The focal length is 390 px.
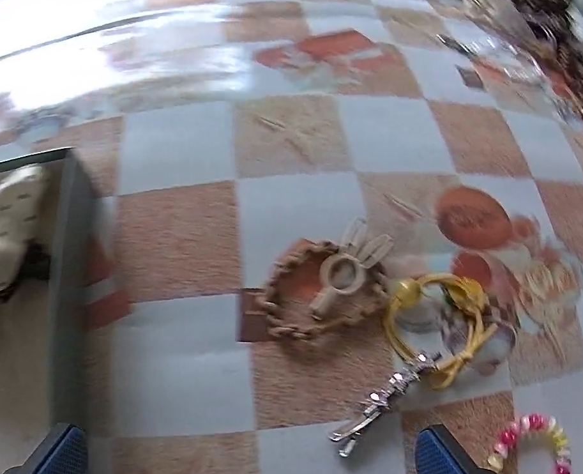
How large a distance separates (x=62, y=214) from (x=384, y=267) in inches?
6.23

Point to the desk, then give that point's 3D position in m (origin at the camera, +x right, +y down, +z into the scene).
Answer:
(182, 361), at (-0.050, 0.056, 0.169)

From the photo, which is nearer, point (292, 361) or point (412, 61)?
point (292, 361)

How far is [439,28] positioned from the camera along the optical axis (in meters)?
0.310

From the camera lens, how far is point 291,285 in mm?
189

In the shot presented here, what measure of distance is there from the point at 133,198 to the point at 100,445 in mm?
131

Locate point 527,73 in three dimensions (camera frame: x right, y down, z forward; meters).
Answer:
(0.222, -0.164, 0.300)

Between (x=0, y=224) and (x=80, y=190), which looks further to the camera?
(x=80, y=190)

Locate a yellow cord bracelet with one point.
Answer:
(440, 324)

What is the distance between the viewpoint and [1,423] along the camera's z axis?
0.139 m

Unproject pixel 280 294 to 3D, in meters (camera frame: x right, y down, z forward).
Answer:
(-0.005, 0.027, 0.187)

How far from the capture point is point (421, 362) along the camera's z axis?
16.8 cm

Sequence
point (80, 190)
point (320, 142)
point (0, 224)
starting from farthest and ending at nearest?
point (320, 142) → point (80, 190) → point (0, 224)

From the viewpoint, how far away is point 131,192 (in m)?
0.208

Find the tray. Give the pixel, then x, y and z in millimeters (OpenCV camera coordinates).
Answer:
(67, 284), at (-100, 18, 155)

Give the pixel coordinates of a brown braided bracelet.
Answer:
[311,288]

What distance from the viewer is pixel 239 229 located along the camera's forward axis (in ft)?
0.660

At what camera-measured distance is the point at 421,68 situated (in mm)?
276

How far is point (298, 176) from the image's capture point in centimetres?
21.8

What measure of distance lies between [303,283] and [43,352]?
134 mm

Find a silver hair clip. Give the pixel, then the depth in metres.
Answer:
[379,407], 0.155 metres

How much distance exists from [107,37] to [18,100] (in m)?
0.089
